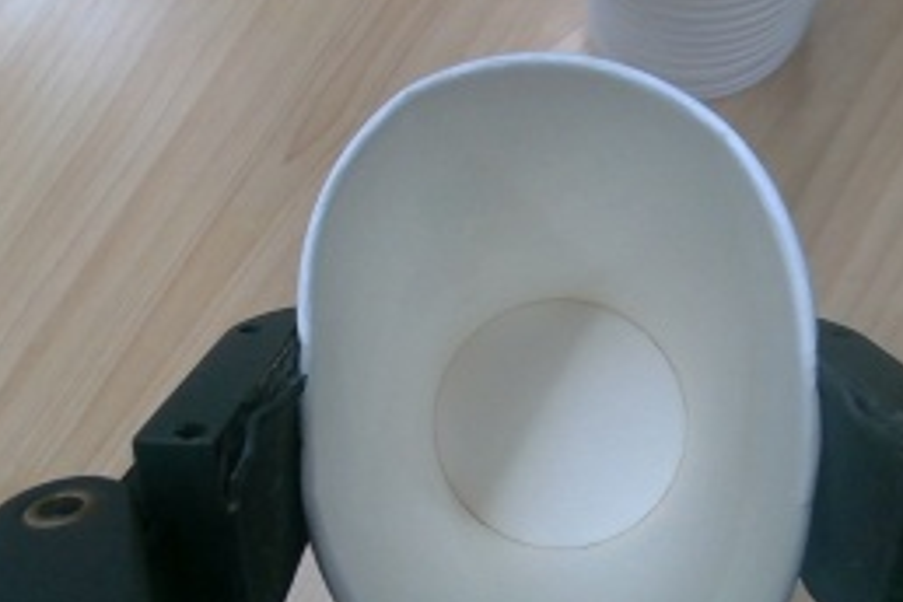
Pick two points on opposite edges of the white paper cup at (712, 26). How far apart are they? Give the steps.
True size ≈ 6.5 cm
Edge pixels: (589, 26), (806, 26)
Size in pixels = 806 - 589 = 217 px
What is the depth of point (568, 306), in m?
0.146
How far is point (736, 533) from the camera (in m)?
0.102
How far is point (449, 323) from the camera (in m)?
0.140
